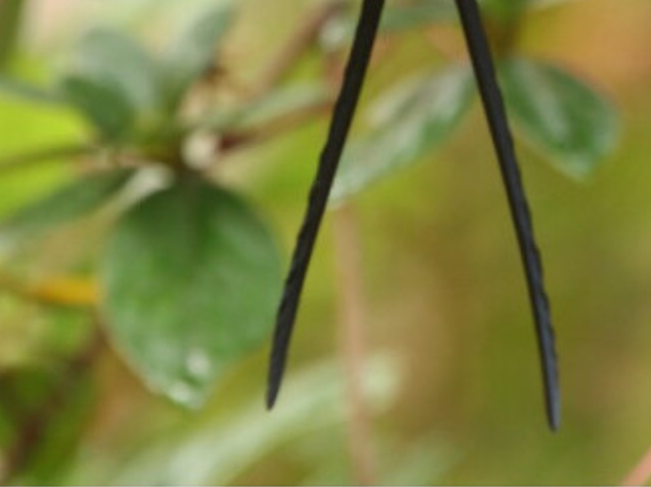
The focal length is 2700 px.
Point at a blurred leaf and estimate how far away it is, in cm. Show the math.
Location: (189, 287)
Edge pixels: (173, 397), (203, 181)
Span in the image = sqrt((203 - 173)^2 + (397 - 181)^2) = 218 px
Actual span ≈ 4.4 cm
Distance from the camera = focal length * actual span / span in the image = 2700 * 4.4 / 218 = 54.5 cm
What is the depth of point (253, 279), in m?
0.547
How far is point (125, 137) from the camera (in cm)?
56.2
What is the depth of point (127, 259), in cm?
55.0
